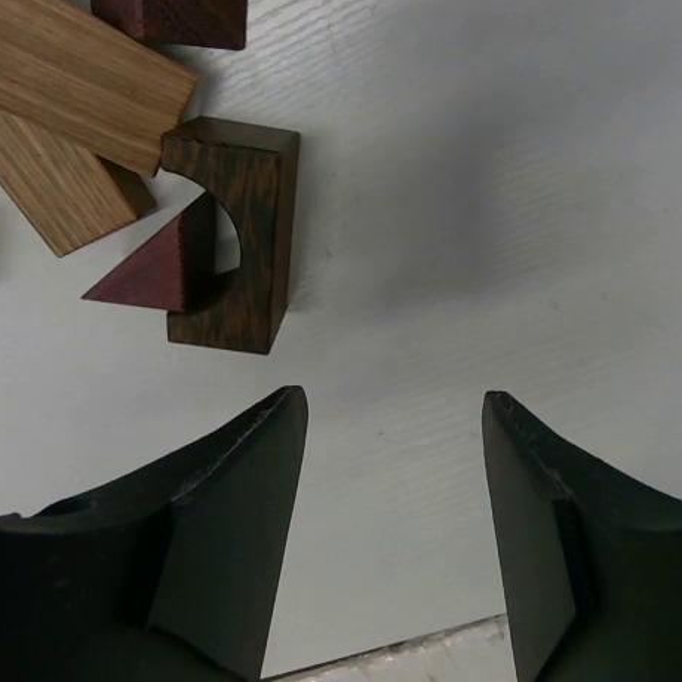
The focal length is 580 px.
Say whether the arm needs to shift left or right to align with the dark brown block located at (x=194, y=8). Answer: left
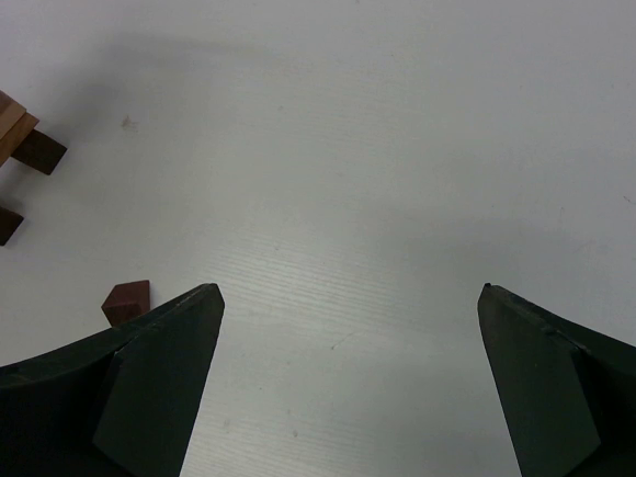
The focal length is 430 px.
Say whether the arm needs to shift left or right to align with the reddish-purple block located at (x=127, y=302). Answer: left
